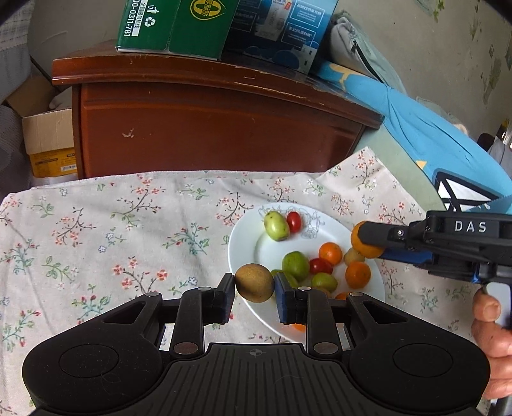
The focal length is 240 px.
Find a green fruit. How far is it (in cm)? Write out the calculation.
Location: (276, 226)
Opposite edges: (268, 212), (282, 239)
Size in the image = √((282 - 268)² + (239 - 212)²) = 30 px
Actual size ≈ 3.6 cm
Depth = focal length × actual size / size in the image = 240 × 3.6 / 30 = 28.8 cm
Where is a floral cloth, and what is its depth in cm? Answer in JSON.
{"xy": [82, 247], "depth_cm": 19.7}
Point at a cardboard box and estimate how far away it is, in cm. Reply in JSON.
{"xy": [191, 28], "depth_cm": 17.1}
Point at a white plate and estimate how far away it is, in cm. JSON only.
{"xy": [251, 244], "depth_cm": 26.0}
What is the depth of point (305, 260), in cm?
24.0
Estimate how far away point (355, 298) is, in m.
0.093
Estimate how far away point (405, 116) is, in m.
0.316
